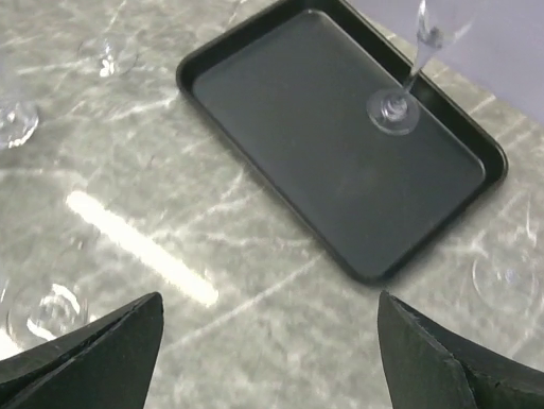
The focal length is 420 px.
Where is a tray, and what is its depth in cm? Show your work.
Pixel: (287, 81)
Endpoints: (249, 19), (441, 229)
Size in pixels = √((441 - 249)² + (229 - 19)²) = 285 px
Actual size ≈ 33.5 cm
Distance from the camera = focal length · actual size / size in pixels = 420 · 33.5 / 285 = 49.4 cm
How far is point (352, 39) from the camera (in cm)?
52.6
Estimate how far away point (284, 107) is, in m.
0.49
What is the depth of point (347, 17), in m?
0.52
